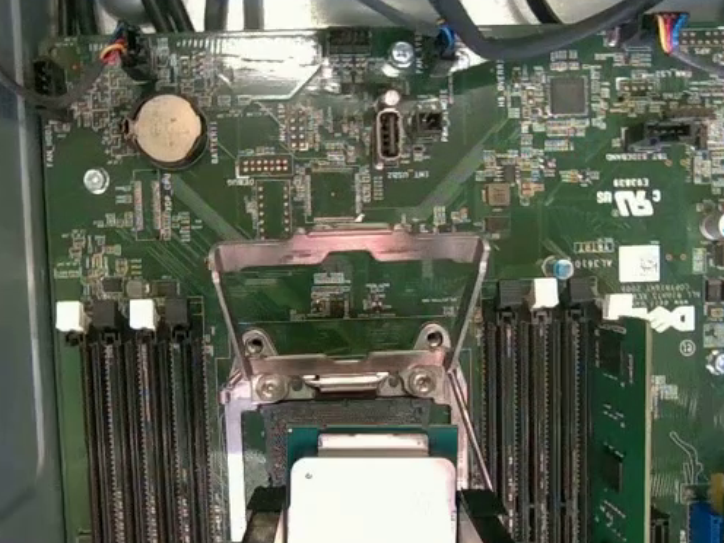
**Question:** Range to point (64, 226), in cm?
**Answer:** 17.6 cm

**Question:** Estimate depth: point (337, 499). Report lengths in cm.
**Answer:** 13.8 cm

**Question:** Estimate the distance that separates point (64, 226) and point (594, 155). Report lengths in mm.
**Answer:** 168 mm

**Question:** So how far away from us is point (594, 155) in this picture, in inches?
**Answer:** 7.3 in

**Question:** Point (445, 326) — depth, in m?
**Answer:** 0.184 m

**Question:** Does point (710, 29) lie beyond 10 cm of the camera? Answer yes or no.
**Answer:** yes

